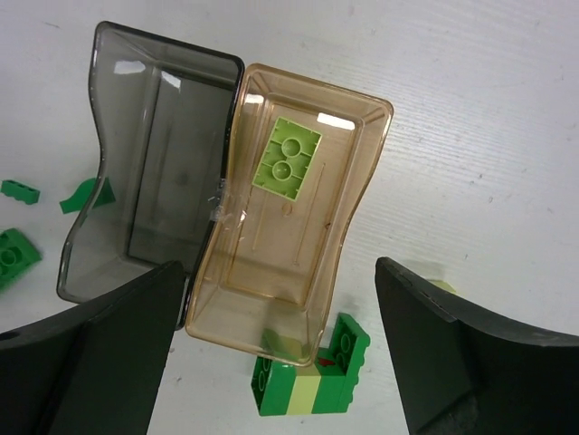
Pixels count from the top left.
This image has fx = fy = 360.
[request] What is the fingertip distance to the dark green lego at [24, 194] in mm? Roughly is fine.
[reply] 226mm.
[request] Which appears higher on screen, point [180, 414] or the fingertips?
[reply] The fingertips.
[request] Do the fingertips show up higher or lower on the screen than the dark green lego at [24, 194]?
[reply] Lower.
